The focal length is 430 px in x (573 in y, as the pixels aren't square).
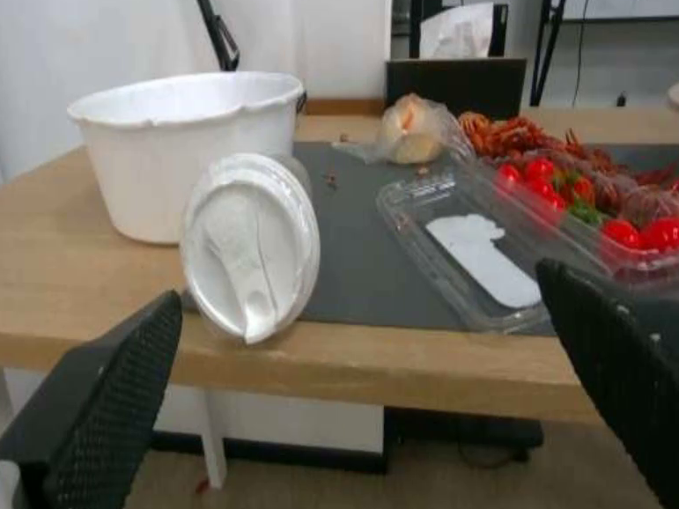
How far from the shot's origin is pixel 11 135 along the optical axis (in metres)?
0.988

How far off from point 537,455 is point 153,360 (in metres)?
1.330

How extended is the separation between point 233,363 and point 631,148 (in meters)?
0.598

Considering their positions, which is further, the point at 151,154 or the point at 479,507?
the point at 479,507

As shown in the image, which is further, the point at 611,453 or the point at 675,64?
the point at 675,64

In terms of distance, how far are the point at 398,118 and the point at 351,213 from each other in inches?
6.20

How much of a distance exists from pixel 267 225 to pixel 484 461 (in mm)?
1141

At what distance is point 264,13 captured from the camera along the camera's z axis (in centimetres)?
83.6

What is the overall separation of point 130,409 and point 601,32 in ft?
10.255

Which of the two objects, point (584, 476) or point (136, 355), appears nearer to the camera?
point (136, 355)

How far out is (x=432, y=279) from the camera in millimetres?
324

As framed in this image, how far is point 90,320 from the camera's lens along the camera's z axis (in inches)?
12.03

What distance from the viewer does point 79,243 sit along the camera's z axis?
1.327ft

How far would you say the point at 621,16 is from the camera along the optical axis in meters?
2.385

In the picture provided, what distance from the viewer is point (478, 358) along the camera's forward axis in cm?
26.0

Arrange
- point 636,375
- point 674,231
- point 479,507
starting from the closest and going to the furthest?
point 636,375 → point 674,231 → point 479,507

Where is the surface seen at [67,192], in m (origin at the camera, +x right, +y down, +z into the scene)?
(-0.342, -0.058, 0.519)

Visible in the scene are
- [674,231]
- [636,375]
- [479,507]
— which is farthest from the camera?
[479,507]

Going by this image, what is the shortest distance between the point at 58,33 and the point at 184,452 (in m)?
0.878

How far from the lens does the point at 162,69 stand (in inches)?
35.19

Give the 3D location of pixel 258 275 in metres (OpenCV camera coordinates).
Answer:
(-0.049, 0.009, 0.255)

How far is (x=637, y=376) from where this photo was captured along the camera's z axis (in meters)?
0.084

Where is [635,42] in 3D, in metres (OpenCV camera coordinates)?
(1.749, -0.942, 2.585)
